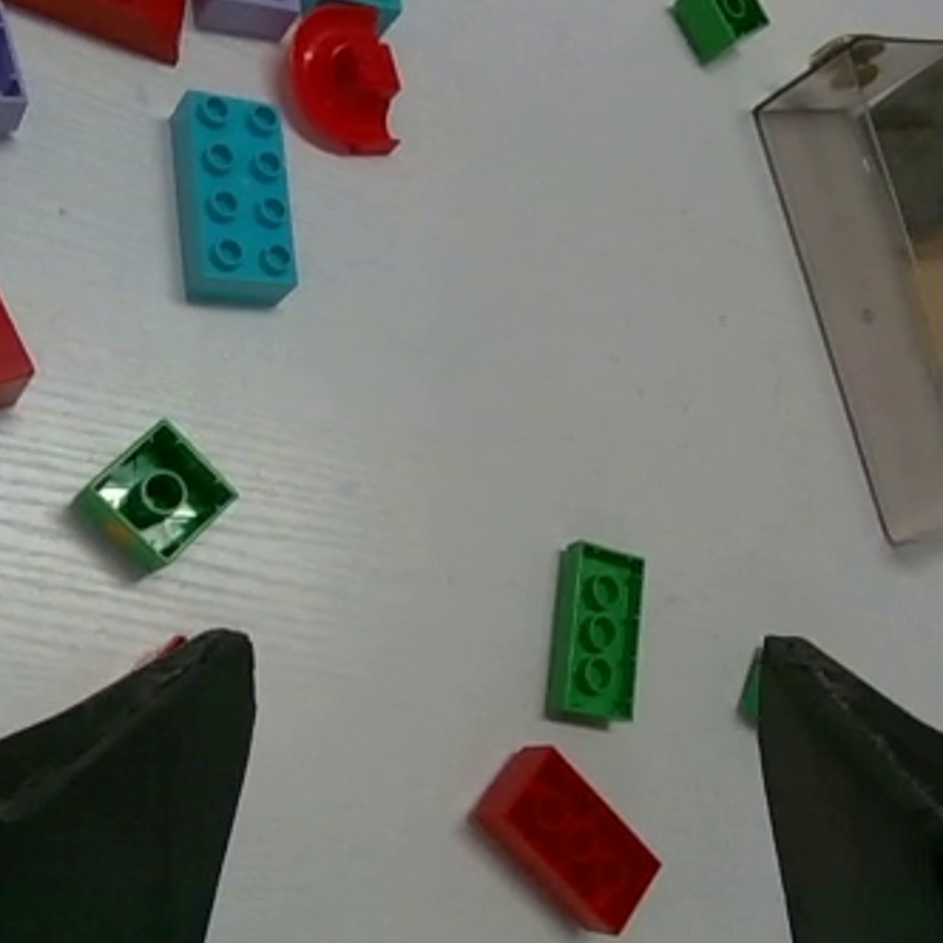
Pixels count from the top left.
What's the end-to-end length of the red lego at pixel x=541, y=808?

6.8 cm or so.

In this picture, how far from the camera is the small green lego at pixel x=603, y=580?

Roughly 42.7 cm.

how wide would u say the red lego at pixel x=541, y=808 is

3.6 cm, roughly.

How long is the small green lego at pixel x=603, y=580, measured along its longest visible side?

I'd guess 6.5 cm.

What's the depth of the red lego at pixel x=541, y=808 in this frame?

Depth: 37.8 cm.

